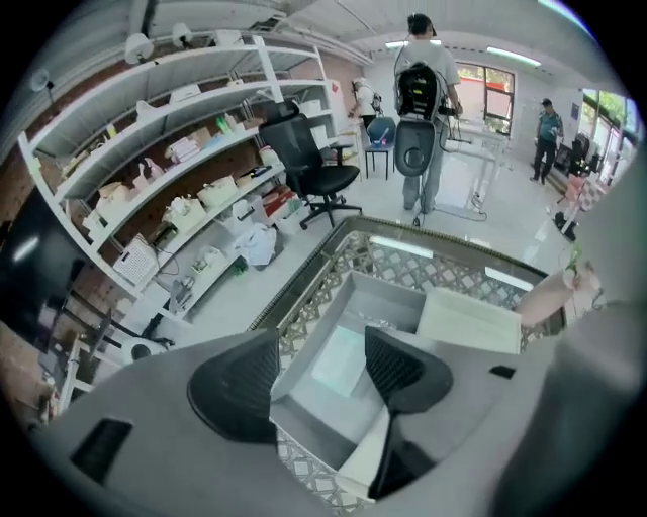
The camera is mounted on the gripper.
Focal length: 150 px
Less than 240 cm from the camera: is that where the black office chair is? yes
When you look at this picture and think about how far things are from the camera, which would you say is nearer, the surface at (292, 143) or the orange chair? I don't see an orange chair.
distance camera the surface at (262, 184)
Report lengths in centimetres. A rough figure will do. approx. 192 cm
